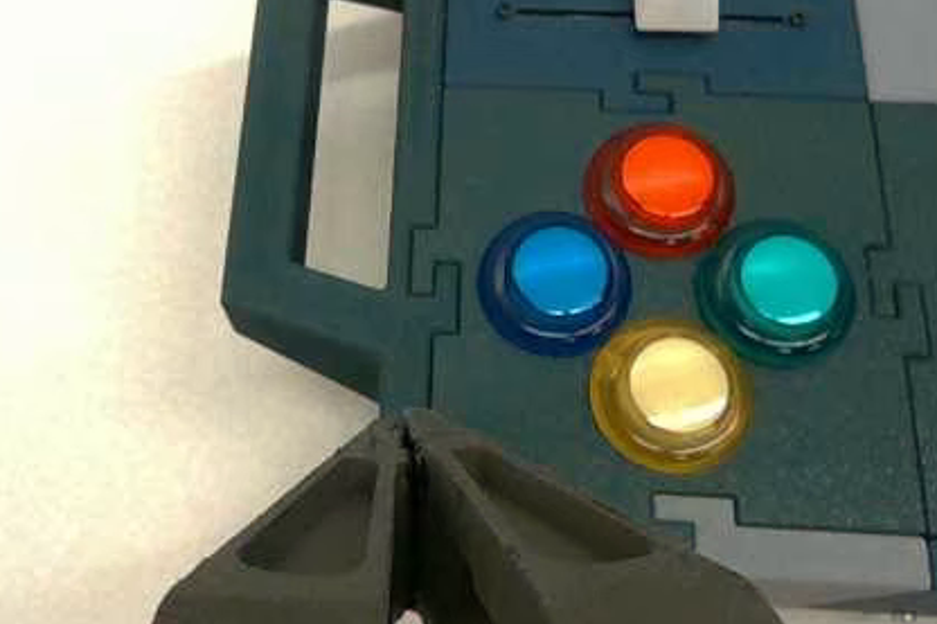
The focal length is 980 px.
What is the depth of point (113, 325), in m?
0.307
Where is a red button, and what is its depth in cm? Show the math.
Location: (654, 172)
Opposite edges: (586, 190), (730, 190)
Span in pixels = 730 − 586 = 144 px
Actual span ≈ 3.1 cm
Depth = focal length × actual span ÷ span in pixels = 980 × 3.1 ÷ 144 = 21.1 cm
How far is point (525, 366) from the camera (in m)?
0.208
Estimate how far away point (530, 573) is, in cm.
8.6
